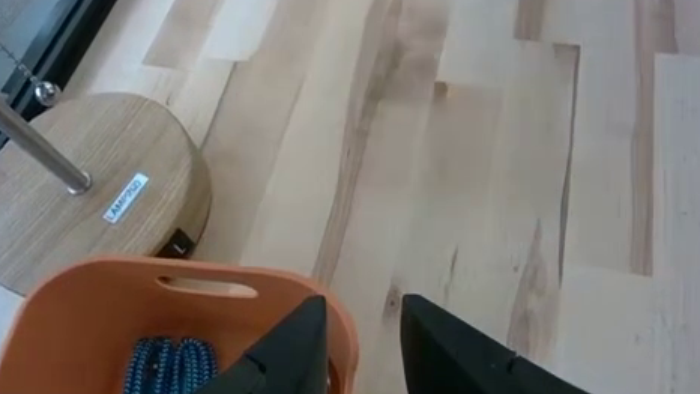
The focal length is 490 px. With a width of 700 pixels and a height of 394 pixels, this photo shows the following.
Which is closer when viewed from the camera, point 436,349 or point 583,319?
point 436,349

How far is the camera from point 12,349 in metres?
0.188

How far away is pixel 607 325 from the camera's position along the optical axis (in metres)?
0.249

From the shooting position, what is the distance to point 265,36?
36.8 cm

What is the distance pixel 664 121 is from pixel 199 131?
0.292 m

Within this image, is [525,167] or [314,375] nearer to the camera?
[314,375]

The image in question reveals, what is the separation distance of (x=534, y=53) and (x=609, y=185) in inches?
4.13

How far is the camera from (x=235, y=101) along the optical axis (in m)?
0.340

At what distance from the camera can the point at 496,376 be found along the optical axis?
0.222ft

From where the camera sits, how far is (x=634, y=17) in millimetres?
344

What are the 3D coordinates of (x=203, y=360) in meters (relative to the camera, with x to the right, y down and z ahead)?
(-0.077, 0.085, 0.244)

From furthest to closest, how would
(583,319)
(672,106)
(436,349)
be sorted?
(672,106) > (583,319) > (436,349)

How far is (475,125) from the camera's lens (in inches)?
12.36

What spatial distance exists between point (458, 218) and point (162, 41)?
263 mm

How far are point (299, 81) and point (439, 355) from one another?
28.9 centimetres

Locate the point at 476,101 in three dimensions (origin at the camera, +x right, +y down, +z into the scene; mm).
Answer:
(80, -61, 322)

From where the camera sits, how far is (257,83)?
34.7 cm

